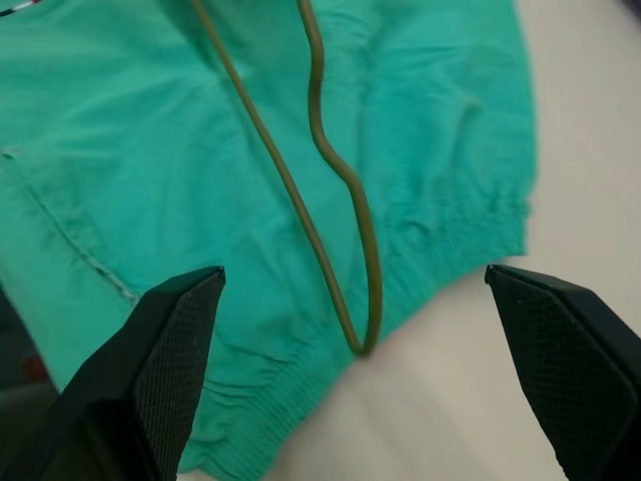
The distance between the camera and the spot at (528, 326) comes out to 85 millimetres.
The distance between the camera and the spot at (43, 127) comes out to 189 millimetres.
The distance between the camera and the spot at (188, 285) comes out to 84 millimetres.
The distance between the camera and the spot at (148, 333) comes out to 67 millimetres.
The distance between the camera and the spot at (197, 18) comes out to 234 millimetres.
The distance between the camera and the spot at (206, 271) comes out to 98 millimetres.
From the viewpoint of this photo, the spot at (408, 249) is 208 millimetres away.
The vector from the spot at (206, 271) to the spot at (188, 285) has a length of 15 millimetres.
